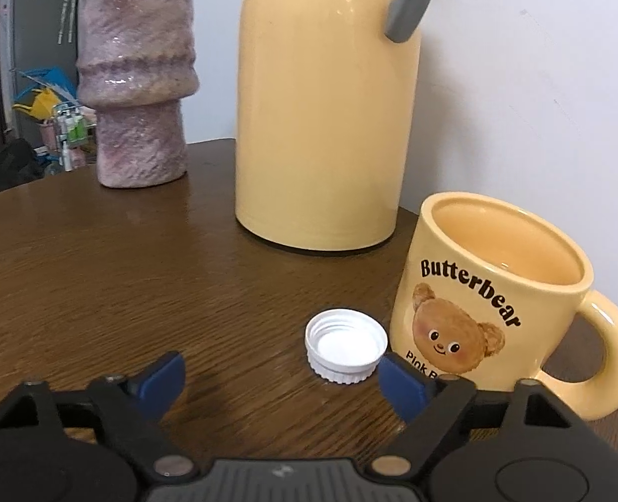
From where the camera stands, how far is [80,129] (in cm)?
145.5

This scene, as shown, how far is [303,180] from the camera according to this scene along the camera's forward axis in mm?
254

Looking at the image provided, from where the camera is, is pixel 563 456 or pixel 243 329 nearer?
pixel 563 456

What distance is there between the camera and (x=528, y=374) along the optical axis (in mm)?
151

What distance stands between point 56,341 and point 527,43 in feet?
1.47

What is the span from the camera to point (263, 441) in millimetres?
142

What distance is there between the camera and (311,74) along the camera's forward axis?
219 millimetres

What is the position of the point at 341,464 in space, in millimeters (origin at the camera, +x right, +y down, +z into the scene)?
(6, 36, 56)

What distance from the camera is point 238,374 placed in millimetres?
174

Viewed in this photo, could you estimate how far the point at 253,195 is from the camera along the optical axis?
0.920 feet

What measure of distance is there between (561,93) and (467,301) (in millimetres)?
270

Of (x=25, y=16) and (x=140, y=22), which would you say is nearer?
(x=140, y=22)

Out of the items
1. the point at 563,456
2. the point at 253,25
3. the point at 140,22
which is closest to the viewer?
the point at 563,456

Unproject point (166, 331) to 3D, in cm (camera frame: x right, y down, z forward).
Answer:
(-7.9, 4.5, 19.4)

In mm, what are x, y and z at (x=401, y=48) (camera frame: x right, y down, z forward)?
(64, -136, 217)

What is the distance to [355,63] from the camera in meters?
0.21

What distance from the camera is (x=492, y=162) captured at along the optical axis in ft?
1.13

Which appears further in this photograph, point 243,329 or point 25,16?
point 25,16

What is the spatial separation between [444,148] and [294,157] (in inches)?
8.48

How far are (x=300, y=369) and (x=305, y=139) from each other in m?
0.15

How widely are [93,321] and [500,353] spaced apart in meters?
0.22

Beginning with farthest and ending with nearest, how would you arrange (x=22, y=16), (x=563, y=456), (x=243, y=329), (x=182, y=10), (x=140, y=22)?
(x=22, y=16)
(x=182, y=10)
(x=140, y=22)
(x=243, y=329)
(x=563, y=456)

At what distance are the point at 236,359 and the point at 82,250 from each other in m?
0.17
